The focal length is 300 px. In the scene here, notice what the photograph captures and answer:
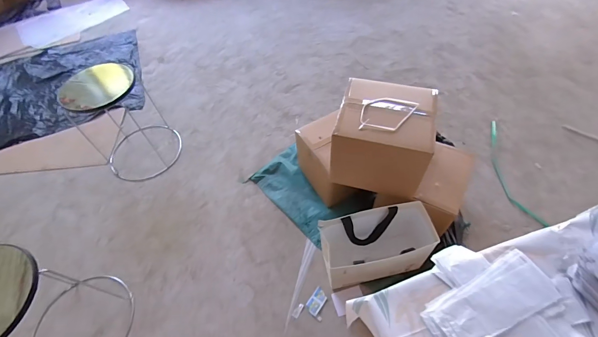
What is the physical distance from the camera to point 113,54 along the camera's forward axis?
2.092 meters

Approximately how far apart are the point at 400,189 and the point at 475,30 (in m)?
1.671

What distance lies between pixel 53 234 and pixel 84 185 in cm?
26.9

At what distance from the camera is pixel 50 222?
4.436ft

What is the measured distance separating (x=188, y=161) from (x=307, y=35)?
1270mm

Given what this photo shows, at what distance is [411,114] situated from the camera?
897 mm

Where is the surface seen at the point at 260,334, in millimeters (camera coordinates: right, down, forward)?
(-135, 580, 1051)

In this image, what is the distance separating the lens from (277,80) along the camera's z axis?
1.841 m

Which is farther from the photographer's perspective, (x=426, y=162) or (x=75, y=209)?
(x=75, y=209)

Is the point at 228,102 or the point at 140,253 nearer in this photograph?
the point at 140,253

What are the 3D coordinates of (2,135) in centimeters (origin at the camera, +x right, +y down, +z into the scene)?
(-160.7, -17.9, 163.1)

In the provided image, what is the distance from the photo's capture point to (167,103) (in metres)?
1.789

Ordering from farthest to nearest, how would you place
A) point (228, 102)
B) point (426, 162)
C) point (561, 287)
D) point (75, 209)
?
1. point (228, 102)
2. point (75, 209)
3. point (426, 162)
4. point (561, 287)

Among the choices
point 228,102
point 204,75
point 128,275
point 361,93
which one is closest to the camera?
point 361,93

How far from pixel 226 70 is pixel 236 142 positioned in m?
0.666

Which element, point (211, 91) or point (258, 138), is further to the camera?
point (211, 91)

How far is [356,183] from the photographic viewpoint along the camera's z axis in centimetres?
103.6

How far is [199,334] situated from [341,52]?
6.096 feet

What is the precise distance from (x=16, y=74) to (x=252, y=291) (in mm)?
2144

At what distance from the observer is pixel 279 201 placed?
136.0 cm

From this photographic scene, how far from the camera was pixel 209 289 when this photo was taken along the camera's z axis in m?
1.137

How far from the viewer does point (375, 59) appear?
2.076 metres

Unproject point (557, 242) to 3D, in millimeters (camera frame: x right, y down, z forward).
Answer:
(569, 164, 663)
